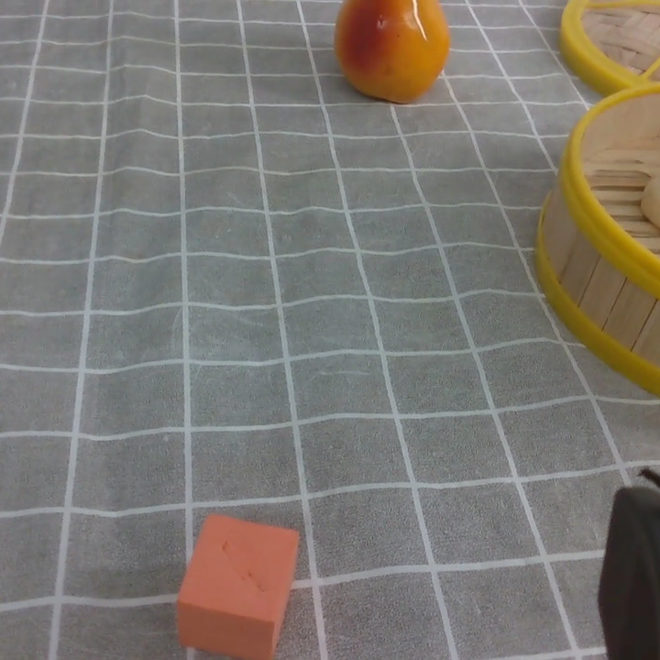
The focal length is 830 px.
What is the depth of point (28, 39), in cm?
60.0
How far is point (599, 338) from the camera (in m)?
0.42
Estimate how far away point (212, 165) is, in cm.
51.1
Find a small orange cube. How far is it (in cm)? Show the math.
Pixel: (238, 586)
Endpoints: (184, 576), (288, 599)
Apparent size = √((288 − 184)² + (599 − 576)²) = 107 px
Physical size ≈ 3.7 cm
Distance = focal length × physical size ÷ apparent size = 830 × 3.7 ÷ 107 = 28.7 cm
